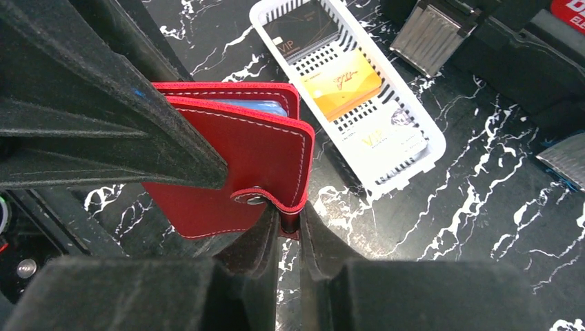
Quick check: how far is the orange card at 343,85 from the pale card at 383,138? 79 millimeters
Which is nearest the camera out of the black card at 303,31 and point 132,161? point 132,161
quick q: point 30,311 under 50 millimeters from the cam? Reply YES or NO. YES
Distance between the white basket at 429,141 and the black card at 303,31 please 204 millimeters
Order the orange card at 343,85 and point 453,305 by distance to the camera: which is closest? point 453,305
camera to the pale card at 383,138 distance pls 343 millimeters
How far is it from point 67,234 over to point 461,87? 516 millimeters
